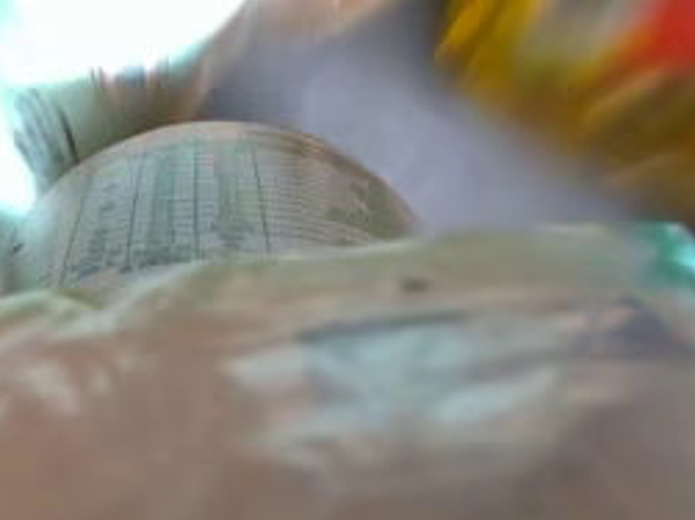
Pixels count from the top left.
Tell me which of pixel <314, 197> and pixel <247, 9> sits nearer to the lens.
pixel <314, 197>

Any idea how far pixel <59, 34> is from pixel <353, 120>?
8 cm

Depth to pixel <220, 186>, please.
10 cm

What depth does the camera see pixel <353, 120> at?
20 cm

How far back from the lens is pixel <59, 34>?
13 cm

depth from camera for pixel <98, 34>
13 cm

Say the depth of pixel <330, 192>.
10 cm

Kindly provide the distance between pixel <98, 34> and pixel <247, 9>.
3 cm

